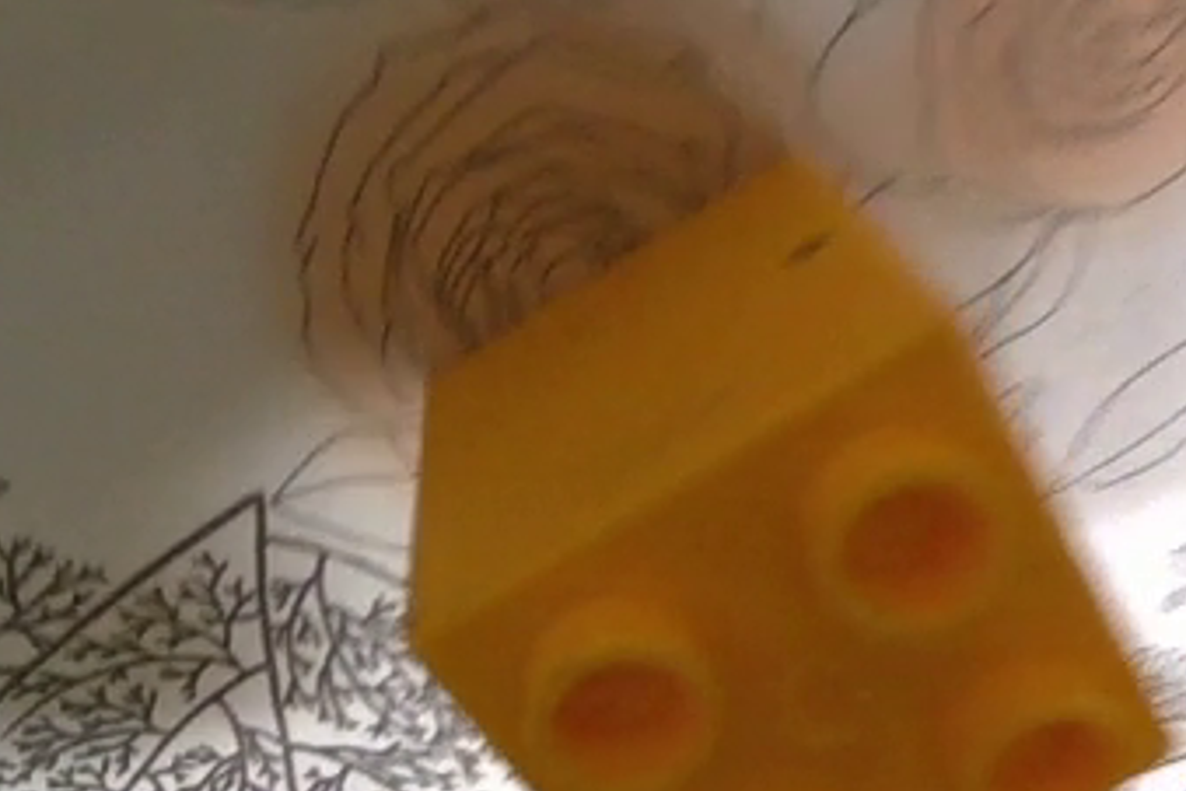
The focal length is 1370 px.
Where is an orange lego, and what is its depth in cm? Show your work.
Pixel: (750, 589)
Opposite edges: (504, 751), (1014, 445)
Size in pixels = sqrt((1014 - 504)^2 + (751 - 445)^2) = 595 px
True size ≈ 2.9 cm
Depth = focal length * true size / size in pixels = 1370 * 2.9 / 595 = 6.7 cm
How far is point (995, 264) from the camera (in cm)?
10.4
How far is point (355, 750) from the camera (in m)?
0.112
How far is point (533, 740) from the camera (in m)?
0.066
